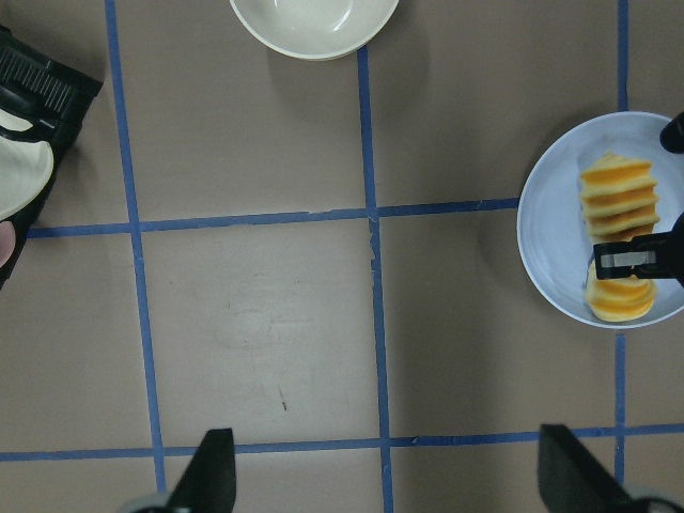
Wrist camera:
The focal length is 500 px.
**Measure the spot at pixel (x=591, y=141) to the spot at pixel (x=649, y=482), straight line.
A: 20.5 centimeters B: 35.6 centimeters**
B

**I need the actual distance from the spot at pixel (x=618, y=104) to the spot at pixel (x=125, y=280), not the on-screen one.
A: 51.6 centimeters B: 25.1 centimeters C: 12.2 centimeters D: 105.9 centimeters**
A

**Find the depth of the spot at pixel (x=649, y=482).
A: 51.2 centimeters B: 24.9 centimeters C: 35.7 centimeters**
A

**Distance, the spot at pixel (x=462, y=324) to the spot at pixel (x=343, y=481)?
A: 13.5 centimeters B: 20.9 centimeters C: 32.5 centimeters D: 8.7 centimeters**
B

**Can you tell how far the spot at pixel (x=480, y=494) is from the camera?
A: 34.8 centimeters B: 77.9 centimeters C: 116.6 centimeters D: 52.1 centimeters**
D

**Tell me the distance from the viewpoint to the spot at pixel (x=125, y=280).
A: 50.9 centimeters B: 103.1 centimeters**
A

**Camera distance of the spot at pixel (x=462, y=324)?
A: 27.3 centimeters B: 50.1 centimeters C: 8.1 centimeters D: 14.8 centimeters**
B

